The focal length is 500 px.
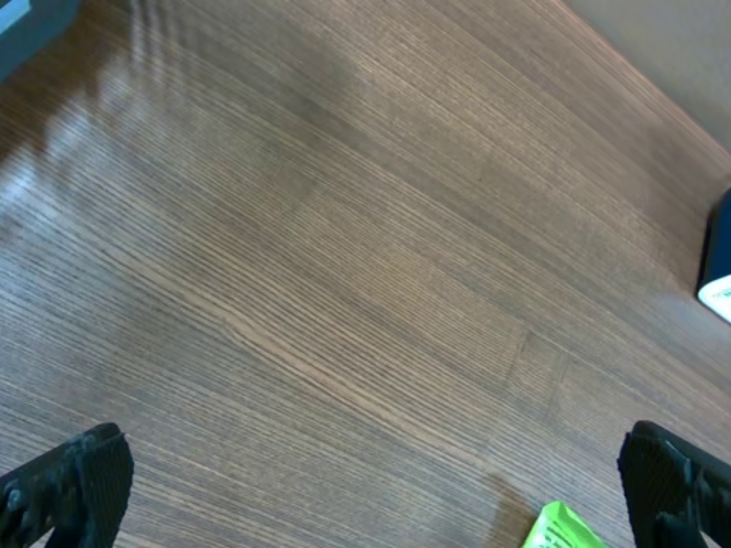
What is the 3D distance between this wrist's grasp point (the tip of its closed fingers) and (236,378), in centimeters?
16.4

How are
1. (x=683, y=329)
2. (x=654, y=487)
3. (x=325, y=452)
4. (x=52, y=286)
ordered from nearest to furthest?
(x=654, y=487)
(x=52, y=286)
(x=325, y=452)
(x=683, y=329)

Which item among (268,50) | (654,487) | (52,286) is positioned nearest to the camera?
(654,487)

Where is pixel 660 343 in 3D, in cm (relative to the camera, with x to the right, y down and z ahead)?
(22.1, 5.2, 36.2)

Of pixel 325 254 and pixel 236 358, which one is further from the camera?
pixel 325 254

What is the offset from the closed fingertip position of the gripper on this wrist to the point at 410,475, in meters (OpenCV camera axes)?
(0.023, 0.075, 0.171)

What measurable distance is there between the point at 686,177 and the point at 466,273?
10.16 inches

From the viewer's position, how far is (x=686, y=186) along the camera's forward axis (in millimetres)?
419

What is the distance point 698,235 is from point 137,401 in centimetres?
43.7

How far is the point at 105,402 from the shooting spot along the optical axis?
8.71 inches

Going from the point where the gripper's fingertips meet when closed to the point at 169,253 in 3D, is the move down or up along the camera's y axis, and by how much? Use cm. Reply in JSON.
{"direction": "up", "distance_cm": 4.4}

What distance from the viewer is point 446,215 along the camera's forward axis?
12.43 inches

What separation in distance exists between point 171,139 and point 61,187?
5.7 cm

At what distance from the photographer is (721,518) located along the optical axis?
67 millimetres

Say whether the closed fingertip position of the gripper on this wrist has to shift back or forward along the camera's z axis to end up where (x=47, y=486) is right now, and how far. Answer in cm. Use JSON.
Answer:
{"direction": "back", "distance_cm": 2.2}

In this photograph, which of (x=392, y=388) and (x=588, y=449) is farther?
(x=588, y=449)

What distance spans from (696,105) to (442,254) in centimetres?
32.3

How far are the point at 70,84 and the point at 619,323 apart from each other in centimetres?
36.9

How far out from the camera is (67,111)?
0.803 ft

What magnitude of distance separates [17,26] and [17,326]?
0.13m

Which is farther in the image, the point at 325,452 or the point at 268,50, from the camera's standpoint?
the point at 268,50

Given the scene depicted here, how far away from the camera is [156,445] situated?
0.23 m

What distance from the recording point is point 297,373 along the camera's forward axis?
10.09 inches

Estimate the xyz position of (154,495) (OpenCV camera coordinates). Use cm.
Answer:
(-9.3, 9.8, 22.0)

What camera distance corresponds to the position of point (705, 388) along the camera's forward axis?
369 millimetres

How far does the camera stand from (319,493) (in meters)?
0.25

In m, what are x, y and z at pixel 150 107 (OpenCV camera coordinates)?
(-0.113, -0.087, 0.261)
